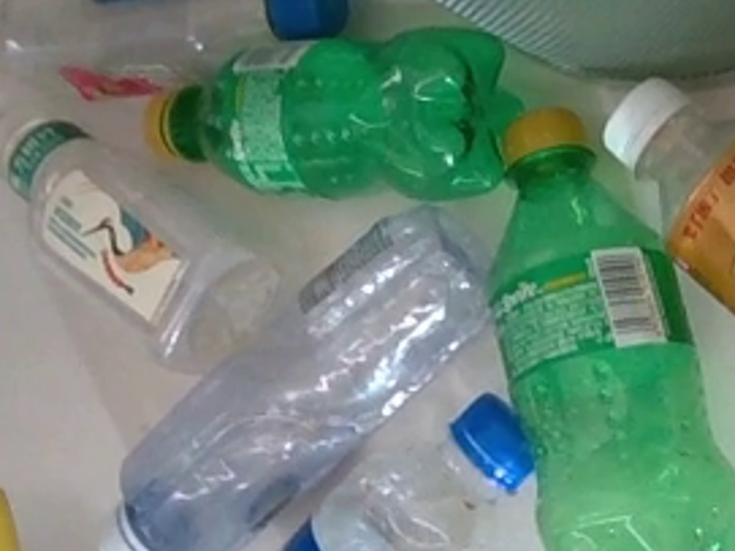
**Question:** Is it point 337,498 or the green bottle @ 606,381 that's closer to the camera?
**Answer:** The green bottle @ 606,381.

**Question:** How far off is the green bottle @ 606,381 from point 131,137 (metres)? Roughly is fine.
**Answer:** Around 0.27 m.

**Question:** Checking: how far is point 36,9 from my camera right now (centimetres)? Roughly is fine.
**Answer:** Around 47 cm.

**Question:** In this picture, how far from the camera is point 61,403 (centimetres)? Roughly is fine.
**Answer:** Around 49 cm.

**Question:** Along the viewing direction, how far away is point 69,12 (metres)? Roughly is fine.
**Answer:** Around 0.47 m.

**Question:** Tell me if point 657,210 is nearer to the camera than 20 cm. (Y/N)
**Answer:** N.

